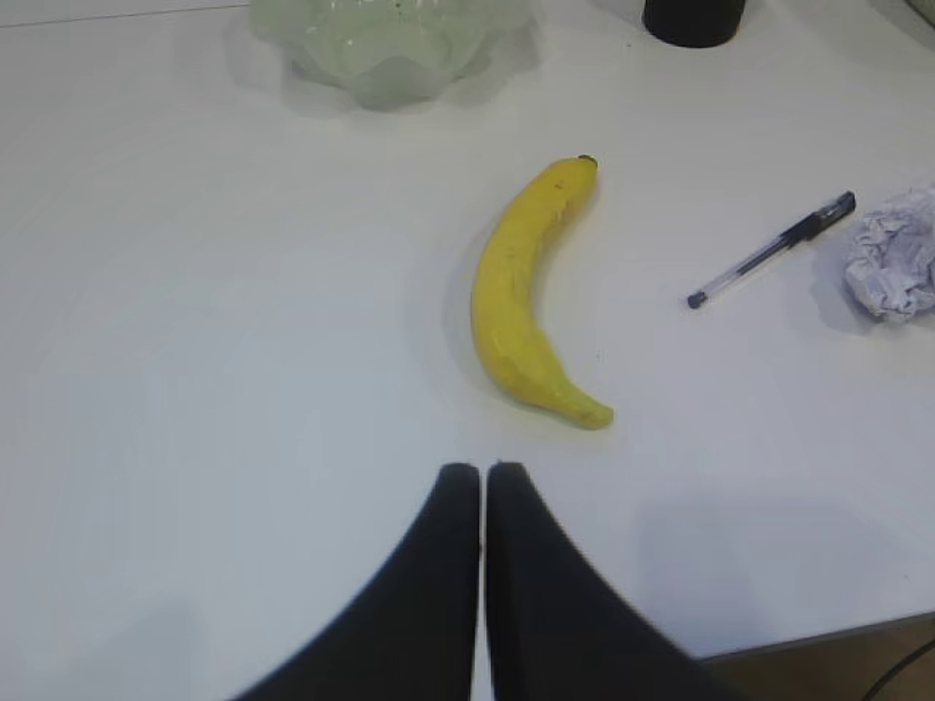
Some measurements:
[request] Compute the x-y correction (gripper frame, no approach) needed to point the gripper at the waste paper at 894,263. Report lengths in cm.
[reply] right by 24.2, down by 4.4
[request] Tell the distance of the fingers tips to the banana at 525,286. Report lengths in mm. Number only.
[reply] 281
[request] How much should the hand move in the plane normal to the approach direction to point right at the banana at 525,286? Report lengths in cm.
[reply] right by 2.7, down by 4.8
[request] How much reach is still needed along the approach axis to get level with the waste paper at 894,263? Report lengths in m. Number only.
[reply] 0.305
